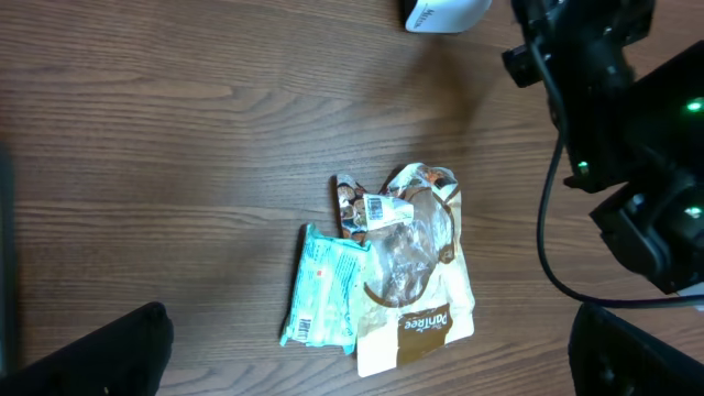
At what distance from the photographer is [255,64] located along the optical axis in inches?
14.58

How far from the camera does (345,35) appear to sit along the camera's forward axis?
39.7cm

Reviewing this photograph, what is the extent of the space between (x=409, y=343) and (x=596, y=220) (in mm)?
218

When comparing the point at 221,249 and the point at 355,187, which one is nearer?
the point at 221,249

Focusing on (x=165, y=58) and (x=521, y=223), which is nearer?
(x=165, y=58)

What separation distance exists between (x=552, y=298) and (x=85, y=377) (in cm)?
52.0

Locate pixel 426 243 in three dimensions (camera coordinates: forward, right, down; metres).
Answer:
(0.385, 0.078, 0.048)

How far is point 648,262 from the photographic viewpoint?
9.85 inches

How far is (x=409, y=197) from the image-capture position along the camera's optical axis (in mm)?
385

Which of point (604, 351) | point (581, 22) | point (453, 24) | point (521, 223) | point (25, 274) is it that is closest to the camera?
point (604, 351)

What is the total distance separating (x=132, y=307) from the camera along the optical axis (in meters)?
0.337

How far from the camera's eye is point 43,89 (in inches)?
12.58

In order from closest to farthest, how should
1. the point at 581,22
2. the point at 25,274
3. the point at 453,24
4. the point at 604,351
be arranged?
1. the point at 604,351
2. the point at 581,22
3. the point at 25,274
4. the point at 453,24

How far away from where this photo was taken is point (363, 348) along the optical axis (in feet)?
1.225

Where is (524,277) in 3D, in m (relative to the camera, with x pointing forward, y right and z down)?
(0.457, 0.219, 0.101)

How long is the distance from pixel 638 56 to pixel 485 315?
1.443 feet

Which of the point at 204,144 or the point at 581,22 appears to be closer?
the point at 581,22

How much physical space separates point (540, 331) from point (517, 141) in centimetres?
25.0

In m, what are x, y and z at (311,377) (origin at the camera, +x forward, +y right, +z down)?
(0.383, -0.045, 0.192)

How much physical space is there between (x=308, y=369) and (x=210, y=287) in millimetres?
136

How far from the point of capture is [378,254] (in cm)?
38.2

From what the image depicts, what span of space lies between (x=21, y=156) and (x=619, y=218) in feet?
1.623

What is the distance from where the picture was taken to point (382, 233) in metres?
0.373
